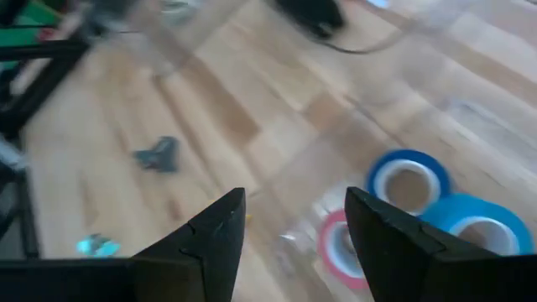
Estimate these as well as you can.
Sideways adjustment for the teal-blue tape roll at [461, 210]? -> Probably 10.8 cm to the right.
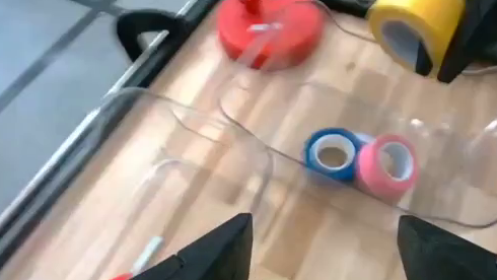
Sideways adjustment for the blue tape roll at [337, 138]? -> Probably 3.3 cm to the right.
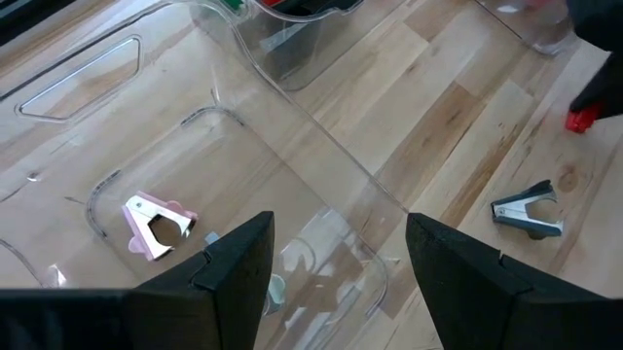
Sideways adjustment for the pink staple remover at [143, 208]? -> Probably 14.3 cm to the left.
